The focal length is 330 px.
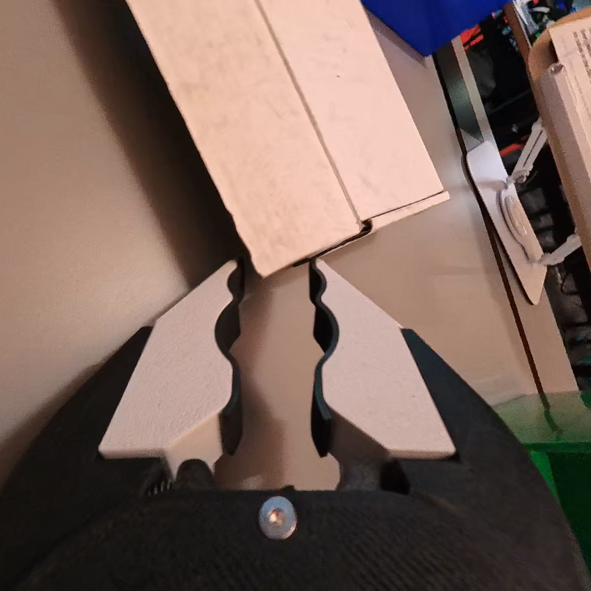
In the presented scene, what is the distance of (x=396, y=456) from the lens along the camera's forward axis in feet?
0.210

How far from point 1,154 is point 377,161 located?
0.512ft

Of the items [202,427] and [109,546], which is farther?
[202,427]

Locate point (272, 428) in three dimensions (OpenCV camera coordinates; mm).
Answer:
(-11, 61, 150)

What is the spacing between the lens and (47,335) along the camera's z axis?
10.2 cm

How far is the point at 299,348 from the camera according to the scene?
172 mm

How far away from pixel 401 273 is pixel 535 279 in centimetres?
35.0

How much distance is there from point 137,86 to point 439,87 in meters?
0.427

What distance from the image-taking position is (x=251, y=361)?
0.151 m

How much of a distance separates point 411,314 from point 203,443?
0.214 m

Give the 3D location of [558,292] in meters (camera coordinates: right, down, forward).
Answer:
(2.223, -0.031, 2.907)

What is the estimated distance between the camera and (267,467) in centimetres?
14.4

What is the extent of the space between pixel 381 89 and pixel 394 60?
0.228 m

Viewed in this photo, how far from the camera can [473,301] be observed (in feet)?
1.100

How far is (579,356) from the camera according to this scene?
188.0 centimetres

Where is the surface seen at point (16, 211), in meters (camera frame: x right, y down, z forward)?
(-0.094, -0.028, 0.104)

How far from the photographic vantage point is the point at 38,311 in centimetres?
10.2

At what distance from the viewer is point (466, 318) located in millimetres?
315

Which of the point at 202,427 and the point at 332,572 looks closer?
the point at 332,572
